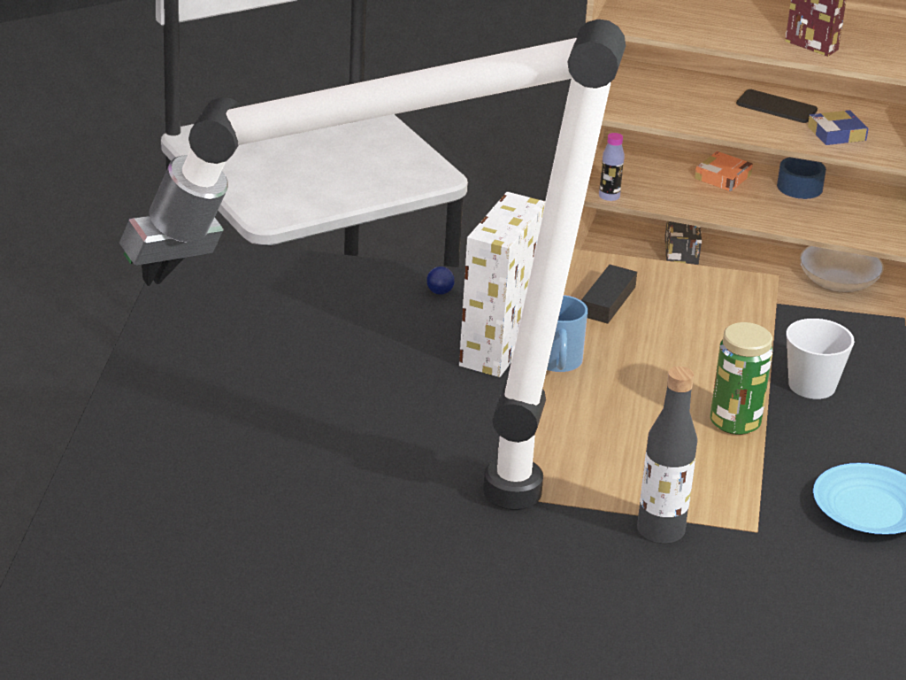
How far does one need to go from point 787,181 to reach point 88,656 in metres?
2.40

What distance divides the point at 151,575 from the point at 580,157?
27.85 inches

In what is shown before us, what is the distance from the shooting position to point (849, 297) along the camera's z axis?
4613 mm

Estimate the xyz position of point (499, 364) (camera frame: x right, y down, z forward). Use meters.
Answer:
(0.063, 0.033, 3.031)

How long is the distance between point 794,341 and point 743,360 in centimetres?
19.2

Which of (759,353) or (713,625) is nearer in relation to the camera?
(713,625)

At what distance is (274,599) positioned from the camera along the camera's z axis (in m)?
2.63

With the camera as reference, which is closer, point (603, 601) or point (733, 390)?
point (603, 601)

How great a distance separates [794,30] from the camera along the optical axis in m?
4.29

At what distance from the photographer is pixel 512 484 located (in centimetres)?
278.1

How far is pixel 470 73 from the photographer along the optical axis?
2.50 m

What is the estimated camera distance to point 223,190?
104.49 inches

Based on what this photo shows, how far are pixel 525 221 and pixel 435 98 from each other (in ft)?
1.63

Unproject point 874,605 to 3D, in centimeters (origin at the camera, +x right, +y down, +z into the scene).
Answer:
(50.3, 31.6, 267.8)

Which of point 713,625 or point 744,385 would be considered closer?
point 713,625

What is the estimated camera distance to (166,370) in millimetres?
3016

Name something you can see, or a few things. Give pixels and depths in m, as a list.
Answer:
- plate [863,497]: 2.852 m
- box [497,282]: 2.965 m

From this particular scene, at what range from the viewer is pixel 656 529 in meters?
2.75
